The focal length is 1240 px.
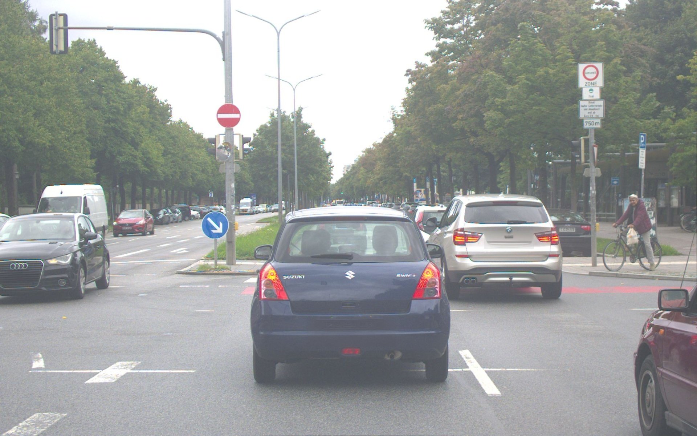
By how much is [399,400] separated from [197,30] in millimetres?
21075

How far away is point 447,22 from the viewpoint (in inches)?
2576

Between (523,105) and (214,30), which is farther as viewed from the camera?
(523,105)

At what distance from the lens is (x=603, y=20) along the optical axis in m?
43.9

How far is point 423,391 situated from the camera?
10157 millimetres

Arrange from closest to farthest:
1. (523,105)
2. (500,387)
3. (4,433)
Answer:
(4,433), (500,387), (523,105)

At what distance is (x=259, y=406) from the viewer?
955 cm

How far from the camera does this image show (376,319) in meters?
9.73

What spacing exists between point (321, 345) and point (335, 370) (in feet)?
2.46

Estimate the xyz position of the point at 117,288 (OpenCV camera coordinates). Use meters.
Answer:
(-4.08, 1.33, 22.16)

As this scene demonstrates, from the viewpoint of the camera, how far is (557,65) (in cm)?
4377

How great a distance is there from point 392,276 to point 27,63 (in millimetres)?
58943

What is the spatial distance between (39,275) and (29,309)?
0.53 m

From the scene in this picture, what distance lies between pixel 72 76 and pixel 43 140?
10.8 metres

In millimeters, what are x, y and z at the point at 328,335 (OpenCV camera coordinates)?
(-135, 939, 9678)

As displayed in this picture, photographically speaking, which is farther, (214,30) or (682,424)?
(214,30)

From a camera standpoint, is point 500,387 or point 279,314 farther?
point 500,387

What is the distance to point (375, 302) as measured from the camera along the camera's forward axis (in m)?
9.70

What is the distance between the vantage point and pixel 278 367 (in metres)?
9.73

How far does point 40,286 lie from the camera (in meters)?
19.4

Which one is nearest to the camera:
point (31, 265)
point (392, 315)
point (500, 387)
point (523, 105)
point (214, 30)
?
point (392, 315)

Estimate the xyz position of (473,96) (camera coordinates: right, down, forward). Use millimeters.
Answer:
(5431, -4960, 53069)

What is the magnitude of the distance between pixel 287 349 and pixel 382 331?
0.75 meters
